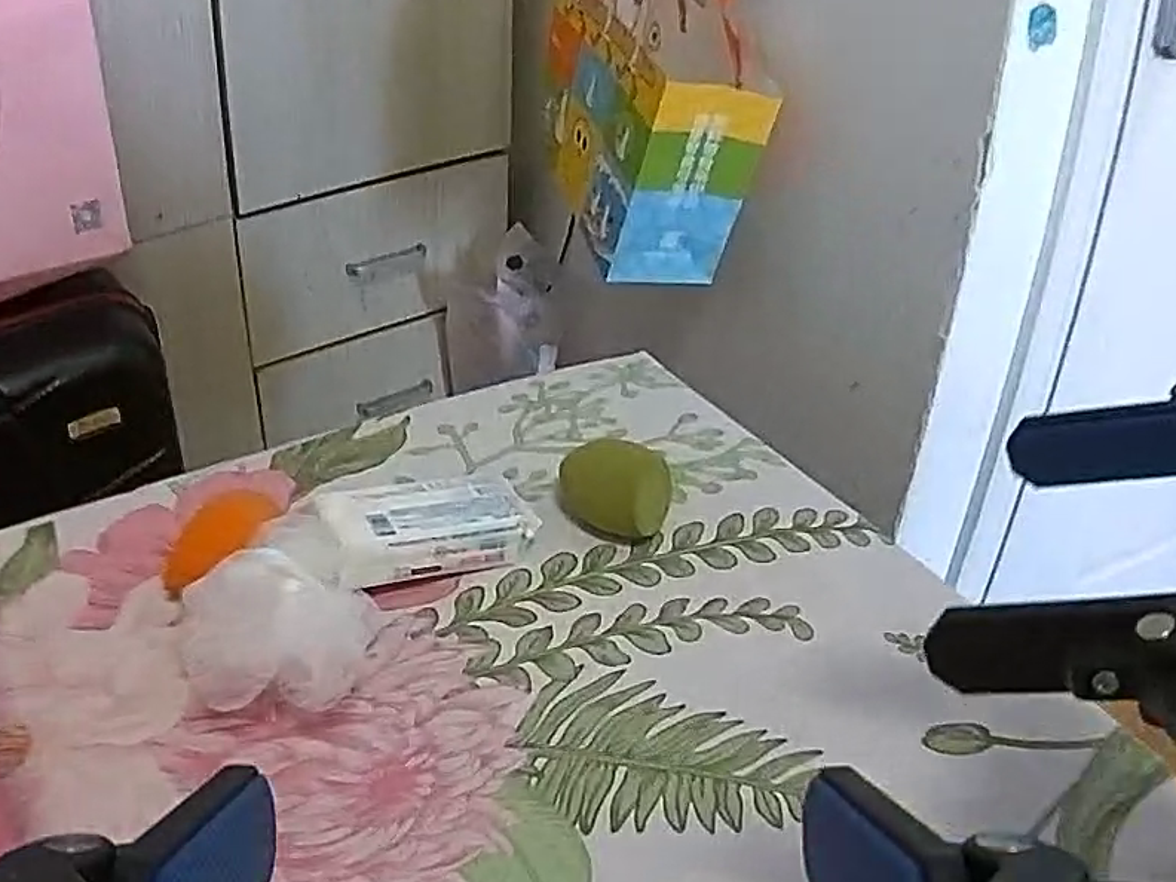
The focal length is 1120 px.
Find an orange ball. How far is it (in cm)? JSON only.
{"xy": [230, 518], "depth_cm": 42.5}
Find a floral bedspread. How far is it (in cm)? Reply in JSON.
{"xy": [535, 841], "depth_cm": 35.3}
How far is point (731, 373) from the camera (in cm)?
103.7
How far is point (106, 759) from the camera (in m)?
0.369
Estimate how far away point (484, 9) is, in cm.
113.8
